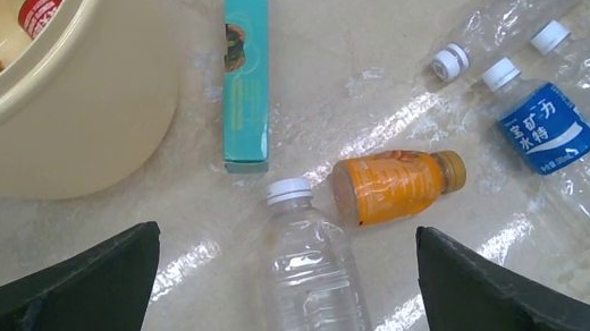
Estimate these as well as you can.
Is the orange-labelled bottle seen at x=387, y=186 to be moved right or left in the image to line up with the gripper, which stays still?
Answer: left
i want the orange-labelled bottle seen at x=387, y=186 where the yellow bin seen at x=77, y=110 is. how far left/right, up/down and forward/back in camera terms?
Answer: 20 centimetres to the left, 5 centimetres up and 13 centimetres back
